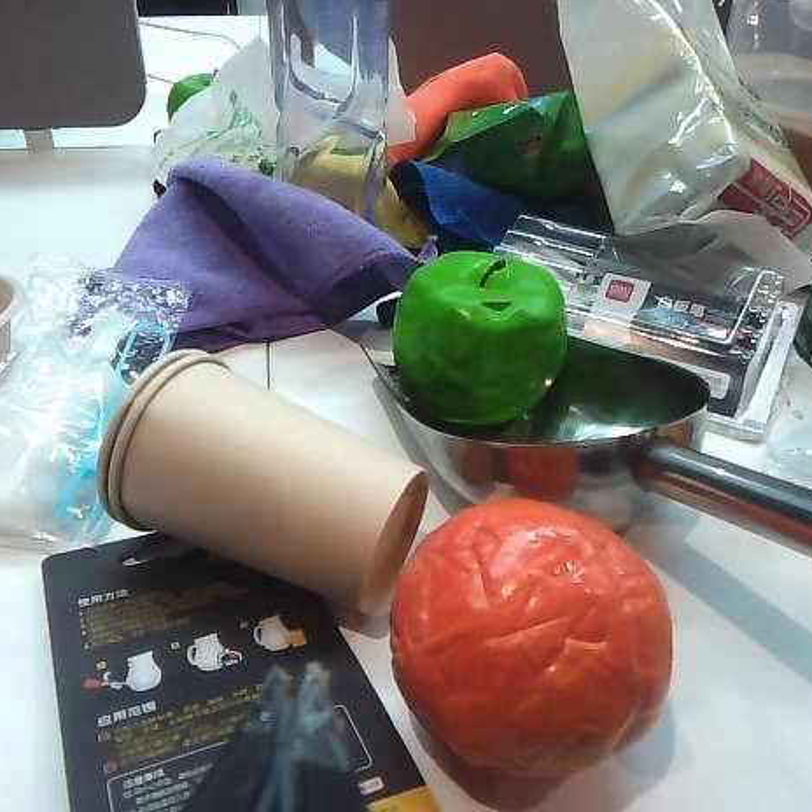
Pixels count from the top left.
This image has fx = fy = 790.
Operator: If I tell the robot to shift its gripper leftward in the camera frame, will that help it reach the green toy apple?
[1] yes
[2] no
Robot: 2
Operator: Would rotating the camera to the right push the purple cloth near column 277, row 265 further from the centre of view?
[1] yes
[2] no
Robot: 1
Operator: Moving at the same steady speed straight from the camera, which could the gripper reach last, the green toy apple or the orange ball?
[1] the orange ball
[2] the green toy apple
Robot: 2
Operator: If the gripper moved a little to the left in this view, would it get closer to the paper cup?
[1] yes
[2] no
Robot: 1
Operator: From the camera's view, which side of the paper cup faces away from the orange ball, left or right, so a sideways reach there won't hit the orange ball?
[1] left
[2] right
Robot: 1
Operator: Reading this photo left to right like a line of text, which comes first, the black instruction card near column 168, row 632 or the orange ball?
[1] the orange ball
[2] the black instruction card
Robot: 2
